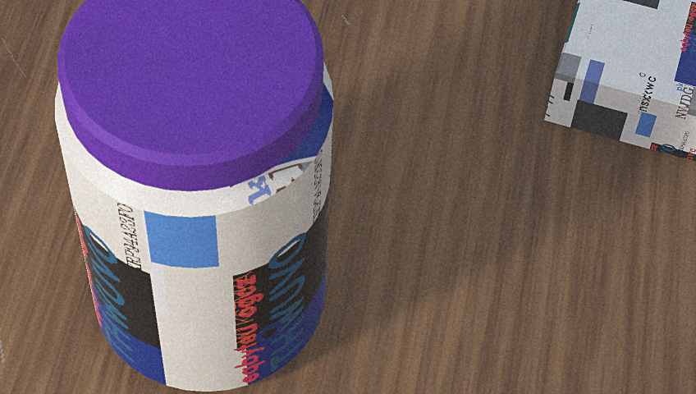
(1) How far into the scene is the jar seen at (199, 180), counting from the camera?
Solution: 37.4 centimetres.
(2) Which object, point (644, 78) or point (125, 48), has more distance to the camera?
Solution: Point (644, 78).
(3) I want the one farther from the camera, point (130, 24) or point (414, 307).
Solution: Point (414, 307).
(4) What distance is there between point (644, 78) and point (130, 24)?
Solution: 19.3 centimetres.
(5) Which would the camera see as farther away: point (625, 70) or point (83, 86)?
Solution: Point (625, 70).
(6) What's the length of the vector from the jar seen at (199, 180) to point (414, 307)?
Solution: 13.3 centimetres.
